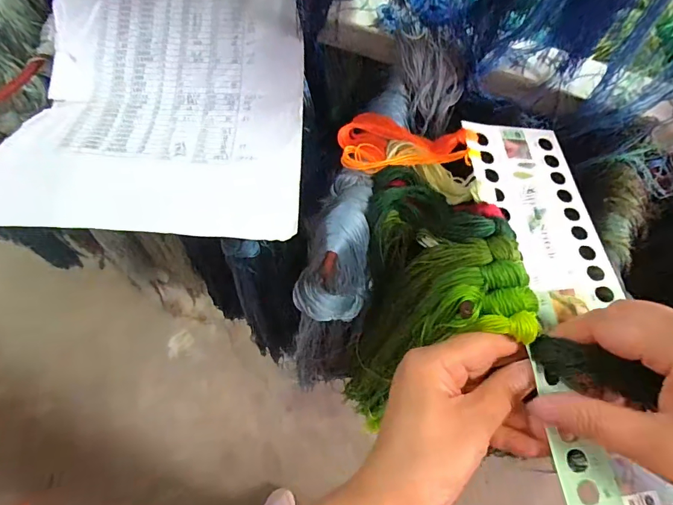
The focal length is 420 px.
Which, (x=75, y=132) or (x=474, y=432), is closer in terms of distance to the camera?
(x=474, y=432)

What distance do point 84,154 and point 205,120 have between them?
9.1 centimetres

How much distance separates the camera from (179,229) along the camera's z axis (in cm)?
26.6

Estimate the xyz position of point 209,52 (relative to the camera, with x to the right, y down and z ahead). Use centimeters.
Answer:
(-10.9, -17.3, 36.6)

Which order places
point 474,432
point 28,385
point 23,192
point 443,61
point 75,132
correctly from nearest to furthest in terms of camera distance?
point 474,432 < point 23,192 < point 75,132 < point 443,61 < point 28,385

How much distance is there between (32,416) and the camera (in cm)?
118.8

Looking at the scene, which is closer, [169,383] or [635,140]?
[635,140]

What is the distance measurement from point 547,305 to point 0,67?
535 mm

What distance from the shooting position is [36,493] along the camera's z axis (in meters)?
1.154

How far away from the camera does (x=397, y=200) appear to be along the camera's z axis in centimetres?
32.4

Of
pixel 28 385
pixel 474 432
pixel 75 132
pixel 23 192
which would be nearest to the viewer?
pixel 474 432

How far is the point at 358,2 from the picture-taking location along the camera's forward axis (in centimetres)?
37.9

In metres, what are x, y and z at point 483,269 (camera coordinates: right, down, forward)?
(0.094, 0.011, 0.271)

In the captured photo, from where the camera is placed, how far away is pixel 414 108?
367mm

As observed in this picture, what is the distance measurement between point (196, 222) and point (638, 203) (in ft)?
1.110

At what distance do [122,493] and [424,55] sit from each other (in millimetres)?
1341

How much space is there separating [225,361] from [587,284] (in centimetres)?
120.0

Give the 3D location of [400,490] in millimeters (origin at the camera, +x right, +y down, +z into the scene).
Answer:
(34, 124, 222)

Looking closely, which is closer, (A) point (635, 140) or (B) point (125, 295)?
(A) point (635, 140)

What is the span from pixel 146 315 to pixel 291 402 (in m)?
0.507

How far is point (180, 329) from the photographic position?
1.312 meters

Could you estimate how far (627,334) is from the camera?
217 mm

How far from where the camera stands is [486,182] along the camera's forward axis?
11.96 inches
